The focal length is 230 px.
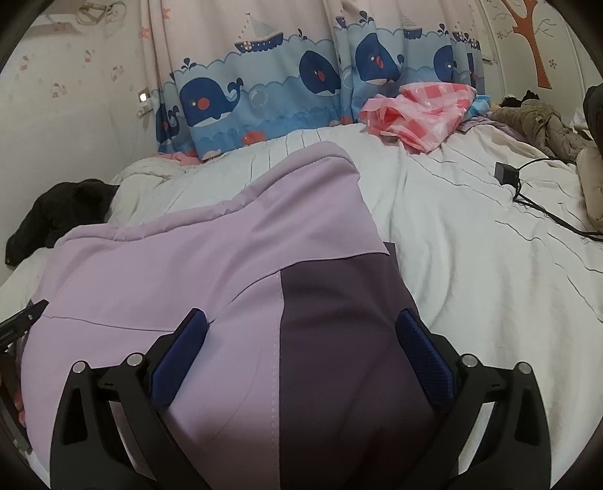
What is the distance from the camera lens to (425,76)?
699 millimetres

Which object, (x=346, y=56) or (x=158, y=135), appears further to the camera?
(x=158, y=135)

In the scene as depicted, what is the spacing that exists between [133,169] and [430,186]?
42.09 inches

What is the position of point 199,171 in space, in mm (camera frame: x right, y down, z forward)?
(-378, -291, 773)

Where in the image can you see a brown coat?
(539, 124)

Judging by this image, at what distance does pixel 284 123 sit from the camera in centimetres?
87.4

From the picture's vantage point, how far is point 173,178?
795mm

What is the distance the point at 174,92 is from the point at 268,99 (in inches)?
18.06

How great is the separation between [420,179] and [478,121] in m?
0.522

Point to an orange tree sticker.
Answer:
(528, 38)

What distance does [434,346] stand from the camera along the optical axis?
7.4cm

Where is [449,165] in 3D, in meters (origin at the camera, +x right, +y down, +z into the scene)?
(0.322, -0.180, 0.397)

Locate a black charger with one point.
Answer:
[507,173]

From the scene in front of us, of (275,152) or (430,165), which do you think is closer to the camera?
(430,165)

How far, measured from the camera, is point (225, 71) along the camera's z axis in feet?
2.419

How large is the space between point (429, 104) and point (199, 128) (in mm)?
926

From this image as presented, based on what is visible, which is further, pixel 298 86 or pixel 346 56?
pixel 298 86

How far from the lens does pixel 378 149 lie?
0.517 m

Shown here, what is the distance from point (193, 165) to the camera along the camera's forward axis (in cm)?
88.0

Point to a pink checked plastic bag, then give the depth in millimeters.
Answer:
(422, 113), 527 millimeters

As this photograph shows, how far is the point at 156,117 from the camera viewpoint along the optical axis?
819 mm
